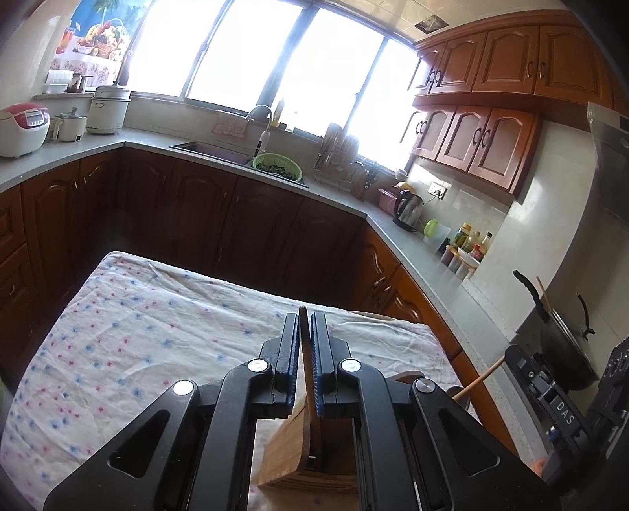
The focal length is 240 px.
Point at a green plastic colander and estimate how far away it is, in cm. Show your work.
Location: (278, 166)
Endpoints: (254, 157), (302, 173)
Size in the image = √((302 - 254)² + (173 - 157)²) = 51 px
Real size ≈ 30.8 cm
Distance = focal length × real size / size in the image = 240 × 30.8 / 51 = 144.9 cm
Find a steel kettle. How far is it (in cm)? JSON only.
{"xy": [409, 206], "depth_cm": 135.6}
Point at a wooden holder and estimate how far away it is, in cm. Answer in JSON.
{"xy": [293, 452], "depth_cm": 13.6}
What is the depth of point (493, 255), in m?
0.771
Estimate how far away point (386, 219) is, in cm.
137.9
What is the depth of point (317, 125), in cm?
169.2
